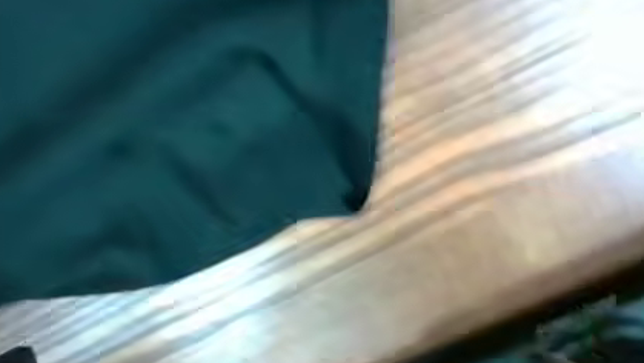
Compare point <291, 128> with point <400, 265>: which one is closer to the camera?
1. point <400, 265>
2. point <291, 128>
2.
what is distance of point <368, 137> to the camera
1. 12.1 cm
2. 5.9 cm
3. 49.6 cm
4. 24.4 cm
4.
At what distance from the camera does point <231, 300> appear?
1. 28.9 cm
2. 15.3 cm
1.
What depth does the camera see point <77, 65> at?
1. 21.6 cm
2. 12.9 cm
1.
